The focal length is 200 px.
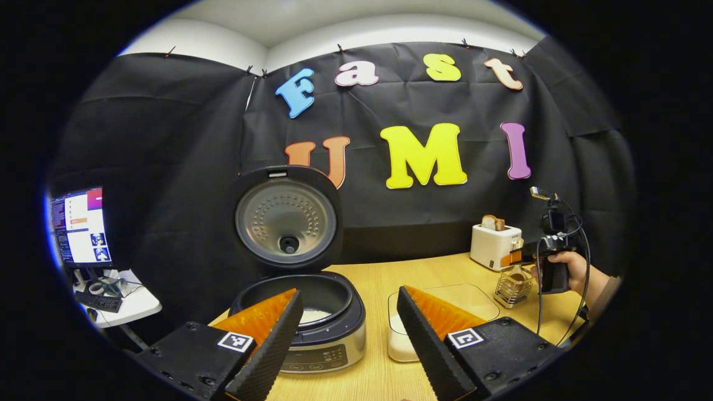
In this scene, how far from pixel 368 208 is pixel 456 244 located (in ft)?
1.382

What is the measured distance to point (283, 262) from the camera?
34.5 centimetres

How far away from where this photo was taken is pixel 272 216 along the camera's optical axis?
33.1cm

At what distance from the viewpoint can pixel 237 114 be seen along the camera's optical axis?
0.845 m

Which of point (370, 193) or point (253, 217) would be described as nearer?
point (253, 217)

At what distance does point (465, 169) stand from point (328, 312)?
738mm

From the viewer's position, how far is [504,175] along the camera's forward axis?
0.656m

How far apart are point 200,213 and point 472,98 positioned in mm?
1346

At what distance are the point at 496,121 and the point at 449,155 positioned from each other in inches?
12.49

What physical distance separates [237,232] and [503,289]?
2.014ft

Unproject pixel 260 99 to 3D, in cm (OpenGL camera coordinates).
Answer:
(-53.8, 66.5, -88.8)

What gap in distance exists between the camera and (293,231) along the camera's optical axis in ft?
1.152

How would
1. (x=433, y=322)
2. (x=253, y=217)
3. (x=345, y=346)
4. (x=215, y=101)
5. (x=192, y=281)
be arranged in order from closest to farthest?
(x=433, y=322), (x=345, y=346), (x=253, y=217), (x=192, y=281), (x=215, y=101)

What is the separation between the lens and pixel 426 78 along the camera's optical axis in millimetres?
705

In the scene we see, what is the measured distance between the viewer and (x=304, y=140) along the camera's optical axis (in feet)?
2.792

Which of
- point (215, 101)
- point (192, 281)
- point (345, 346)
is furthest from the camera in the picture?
point (215, 101)

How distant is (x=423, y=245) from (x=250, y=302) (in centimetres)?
69.3

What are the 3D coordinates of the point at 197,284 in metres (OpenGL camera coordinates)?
(-0.710, -0.420, -0.584)

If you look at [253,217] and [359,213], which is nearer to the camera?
[253,217]

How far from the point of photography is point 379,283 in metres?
0.585

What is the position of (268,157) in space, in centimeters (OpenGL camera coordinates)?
(-42.1, 23.9, -85.7)

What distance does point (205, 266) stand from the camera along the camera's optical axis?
646 millimetres

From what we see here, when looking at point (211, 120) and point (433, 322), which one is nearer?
point (433, 322)
